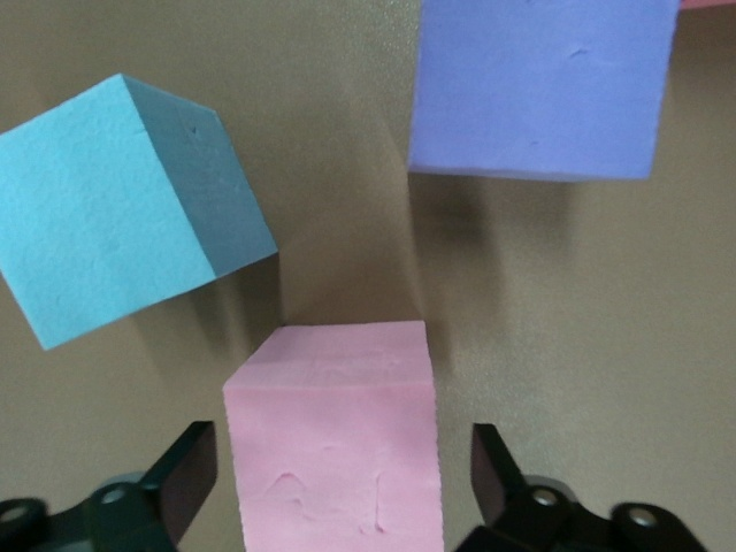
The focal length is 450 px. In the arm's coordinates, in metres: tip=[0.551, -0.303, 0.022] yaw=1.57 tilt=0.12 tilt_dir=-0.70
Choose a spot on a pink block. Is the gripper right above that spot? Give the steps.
Pink block: pixel (330, 403)
Where the gripper would land: (343, 449)
Offset right in the image ≈ 0.001 m
Offset up in the image ≈ 0.033 m
Image right, in the arm's axes = (cos(yaw), sin(yaw)) = (cos(1.57), sin(1.57)) = (0.001, 1.000)
Image up, in the arm's axes = (-sin(yaw), cos(yaw)) = (-1.000, 0.001)
Move = offset right * image right + offset up * image up = 0.001 * (0.001, 1.000) + 0.033 * (-1.000, 0.001) = (-0.033, 0.001) m
Target = tip + move = (0.551, -0.303) + (-0.033, 0.001) = (0.518, -0.302) m
Length of the move = sqrt((-0.033)^2 + 0.001^2) = 0.033 m
Lined up (within 0.02 m)? 0.033 >= 0.02, so no
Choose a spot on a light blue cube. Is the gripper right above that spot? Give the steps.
Light blue cube: pixel (129, 207)
Where the gripper would land: (343, 449)
Offset right in the image ≈ -0.052 m
Offset up in the image ≈ 0.090 m
Image right, in the arm's axes = (cos(yaw), sin(yaw)) = (cos(1.57), sin(1.57)) = (0.001, 1.000)
Image up, in the arm's axes = (-sin(yaw), cos(yaw)) = (-1.000, 0.001)
Move = offset right * image right + offset up * image up = -0.052 * (0.001, 1.000) + 0.090 * (-1.000, 0.001) = (-0.090, -0.052) m
Target = tip + move = (0.551, -0.303) + (-0.090, -0.052) = (0.461, -0.355) m
Length of the move = sqrt((-0.090)^2 + (-0.052)^2) = 0.104 m
Lined up (within 0.02 m)? 0.104 >= 0.02, so no
